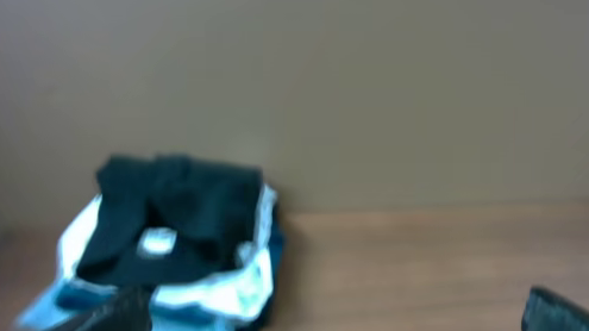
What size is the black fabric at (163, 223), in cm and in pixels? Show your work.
Real size ≈ 18.2 cm
Edge pixels: (99, 213), (252, 238)
Size in the image = √((252 − 99)² + (238 − 213)²) = 155 px
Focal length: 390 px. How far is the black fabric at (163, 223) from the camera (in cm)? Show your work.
Distance = focal length × real size ÷ size in the image = 390 × 18.2 ÷ 155 = 45.8 cm
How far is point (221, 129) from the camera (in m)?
0.596
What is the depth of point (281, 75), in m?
0.556
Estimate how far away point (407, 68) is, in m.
0.561
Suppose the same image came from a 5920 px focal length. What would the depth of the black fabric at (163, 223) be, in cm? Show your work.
Distance = focal length × real size ÷ size in the image = 5920 × 18.2 ÷ 155 = 695.1 cm
